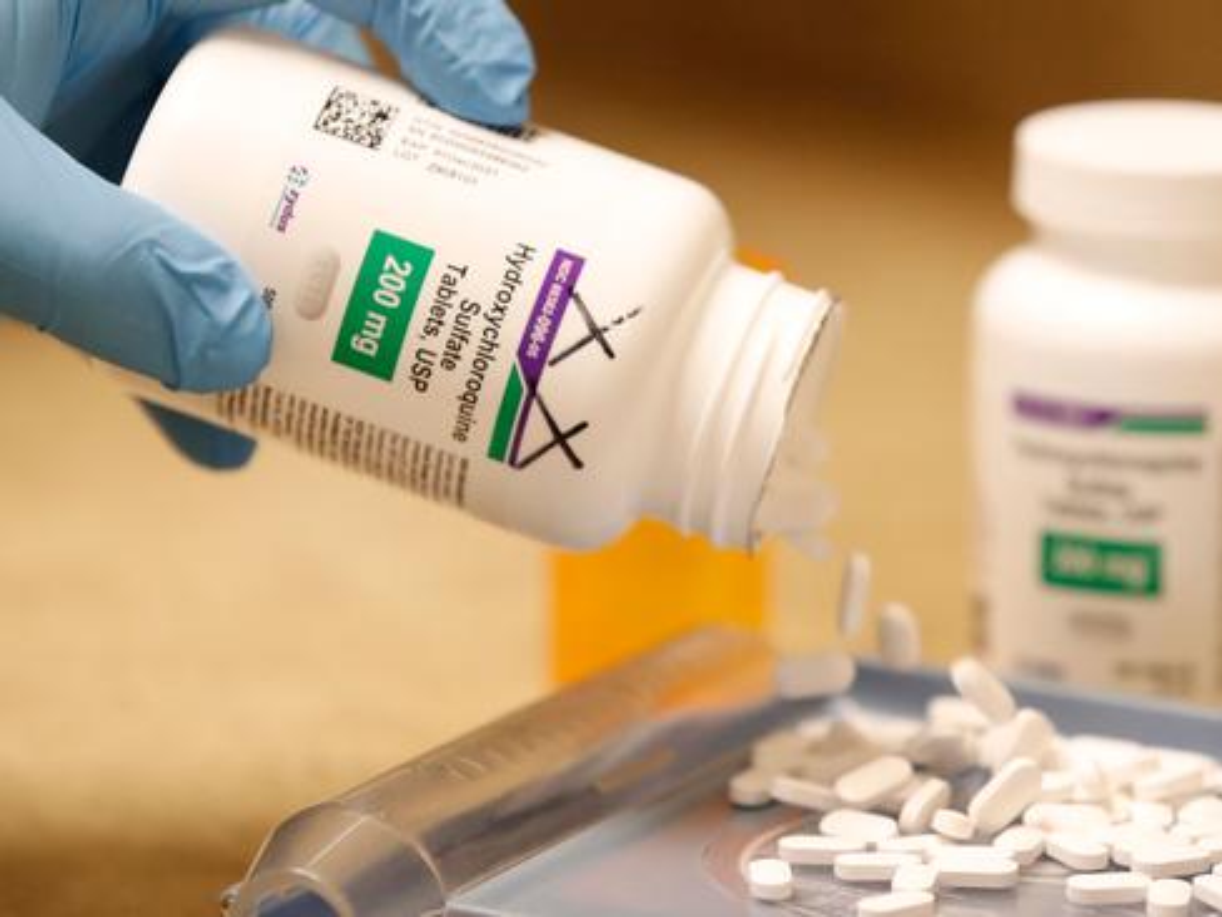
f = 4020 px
How far off is the white bottle cap at (1163,169) from whoever took this picture?
a: 625 millimetres b: 1063 millimetres c: 216 millimetres d: 367 millimetres
Answer:
a
will need to grip the pill bottle at (492,304), how wide is it
a: 138 millimetres b: 52 millimetres c: 85 millimetres d: 32 millimetres
Answer:
b
Give me a length estimate for the bottle neck at (739,399).
a: 20 millimetres b: 120 millimetres c: 66 millimetres d: 37 millimetres
Answer:
d
Let me know the length of the pill bottle at (492,304).
a: 66 millimetres b: 42 millimetres c: 105 millimetres d: 27 millimetres
Answer:
c
